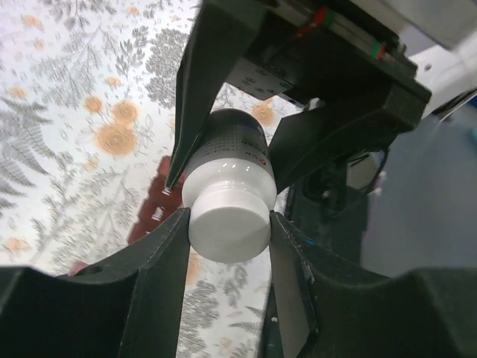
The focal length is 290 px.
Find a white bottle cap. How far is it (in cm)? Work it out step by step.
Pixel: (229, 223)
Edge pixels: (189, 225), (270, 225)
Apparent size = 270 - 189 = 81 px
Actual size ≈ 3.6 cm
Distance from the camera = focal length × actual size / apparent size = 290 × 3.6 / 81 = 12.9 cm
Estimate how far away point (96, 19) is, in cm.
41.6
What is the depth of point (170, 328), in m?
0.101
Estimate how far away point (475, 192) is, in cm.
57.9
